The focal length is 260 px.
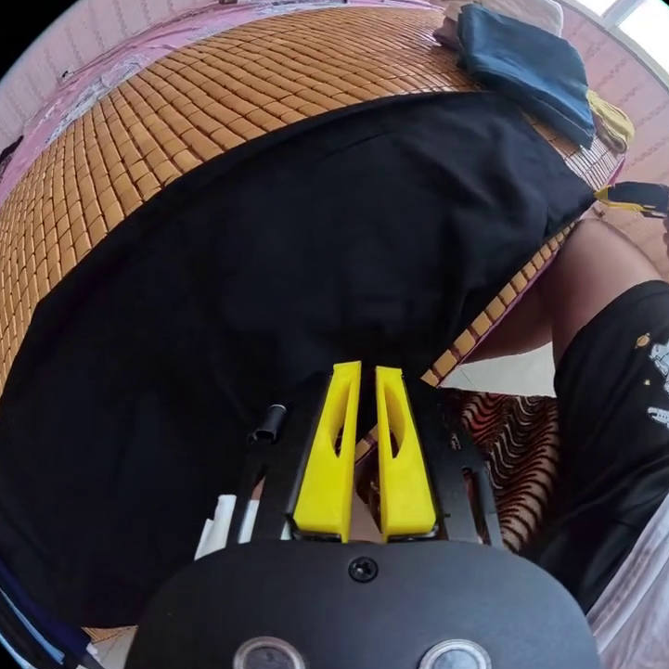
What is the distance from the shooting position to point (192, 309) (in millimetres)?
199

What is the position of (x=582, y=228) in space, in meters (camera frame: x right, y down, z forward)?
(0.339, -0.166, 0.248)

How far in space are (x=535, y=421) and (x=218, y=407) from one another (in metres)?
0.334

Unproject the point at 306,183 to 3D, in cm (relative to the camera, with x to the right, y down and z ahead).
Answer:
(-2.8, -13.5, 21.7)

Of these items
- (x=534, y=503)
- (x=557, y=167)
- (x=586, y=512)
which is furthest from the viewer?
(x=557, y=167)

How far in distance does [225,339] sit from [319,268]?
0.090 metres

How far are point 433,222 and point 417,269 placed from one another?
0.052 metres

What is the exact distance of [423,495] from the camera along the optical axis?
0.060 meters

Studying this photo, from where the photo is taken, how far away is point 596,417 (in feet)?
0.512

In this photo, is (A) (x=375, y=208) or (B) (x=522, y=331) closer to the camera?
(A) (x=375, y=208)

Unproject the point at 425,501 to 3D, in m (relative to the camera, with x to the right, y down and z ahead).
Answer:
(0.023, 0.044, 0.058)

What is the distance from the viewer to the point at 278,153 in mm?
222

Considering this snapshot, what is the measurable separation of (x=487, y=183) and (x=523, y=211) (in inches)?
1.93

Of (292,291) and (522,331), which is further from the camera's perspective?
(522,331)

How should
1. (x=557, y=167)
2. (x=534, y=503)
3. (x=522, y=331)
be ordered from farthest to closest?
(x=522, y=331), (x=557, y=167), (x=534, y=503)

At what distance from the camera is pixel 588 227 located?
0.240 m

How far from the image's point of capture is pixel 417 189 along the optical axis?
22.1 cm

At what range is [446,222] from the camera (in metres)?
0.214

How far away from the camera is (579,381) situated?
18.9 cm

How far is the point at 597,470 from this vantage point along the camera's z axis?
0.441ft

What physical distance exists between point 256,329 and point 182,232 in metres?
0.118

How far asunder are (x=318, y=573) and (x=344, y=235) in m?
0.214
